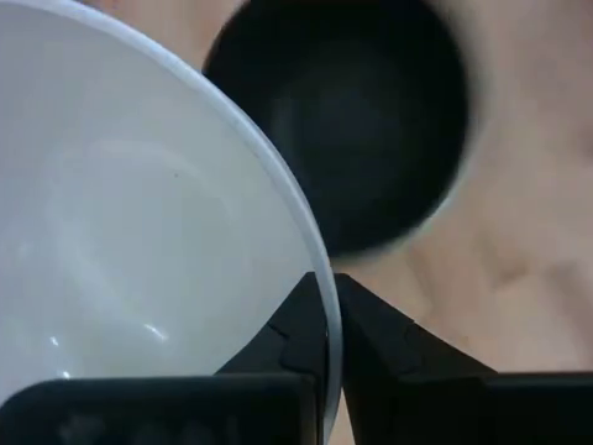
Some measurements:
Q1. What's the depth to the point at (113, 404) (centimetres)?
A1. It's 3.4 cm away.

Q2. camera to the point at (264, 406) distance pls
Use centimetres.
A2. Estimated at 3.5 cm.

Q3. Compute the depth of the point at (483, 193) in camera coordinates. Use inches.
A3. That's 9.6 in.

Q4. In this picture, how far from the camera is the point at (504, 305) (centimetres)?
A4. About 23.6 cm.

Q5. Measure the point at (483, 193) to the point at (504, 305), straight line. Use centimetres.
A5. Best guess: 6.8 cm.

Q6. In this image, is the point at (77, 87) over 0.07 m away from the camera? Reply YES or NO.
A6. YES

